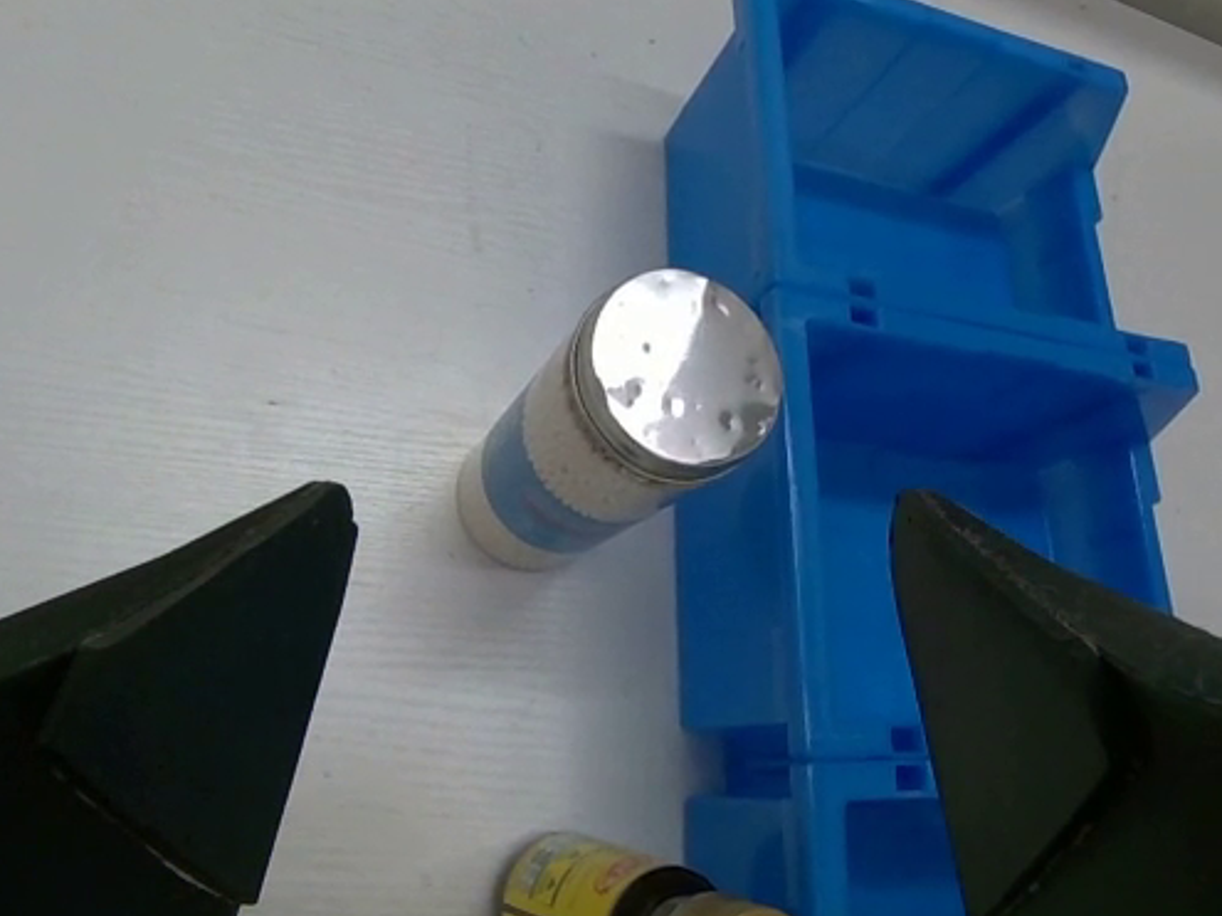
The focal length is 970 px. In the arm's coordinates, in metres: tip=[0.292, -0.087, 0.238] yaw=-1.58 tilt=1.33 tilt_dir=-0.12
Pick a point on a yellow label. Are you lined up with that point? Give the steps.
Yellow label: pixel (566, 885)
Where the gripper would land, going straight down: (362, 685)
Gap right in the picture ≈ 0.056 m
Gap up in the picture ≈ -0.061 m
Picture right, in the arm's axes = (cos(yaw), sin(yaw)) = (cos(-1.58), sin(-1.58)) = (-0.009, -1.000)
Picture up, in the arm's axes = (-sin(yaw), cos(yaw)) = (1.000, -0.009)
Move = gap right × picture right + gap up × picture up = 0.056 × (-0.009, -1.000) + (-0.061) × (1.000, -0.009) = (-0.062, -0.055) m
Target = tip + move = (0.292, -0.087) + (-0.062, -0.055) = (0.230, -0.142) m
Distance to move = √((-0.062)² + (-0.055)²) = 0.083 m
Lined up (within 0.02 m)? 0.083 ≥ 0.02, so no
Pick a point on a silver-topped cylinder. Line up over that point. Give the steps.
Silver-topped cylinder: pixel (660, 391)
Where the gripper would land, going straight down: (362, 685)
Gap right in the picture ≈ 0.043 m
Gap up in the picture ≈ 0.060 m
Picture right, in the arm's axes = (cos(yaw), sin(yaw)) = (cos(-1.58), sin(-1.58)) = (-0.009, -1.000)
Picture up, in the arm's axes = (-sin(yaw), cos(yaw)) = (1.000, -0.009)
Move = gap right × picture right + gap up × picture up = 0.043 × (-0.009, -1.000) + 0.060 × (1.000, -0.009) = (0.060, -0.044) m
Target = tip + move = (0.292, -0.087) + (0.060, -0.044) = (0.352, -0.131) m
Distance to move = √(0.060² + (-0.044)²) = 0.074 m
Lined up before the move (within 0.02 m)? 0.074 ≥ 0.02, so no
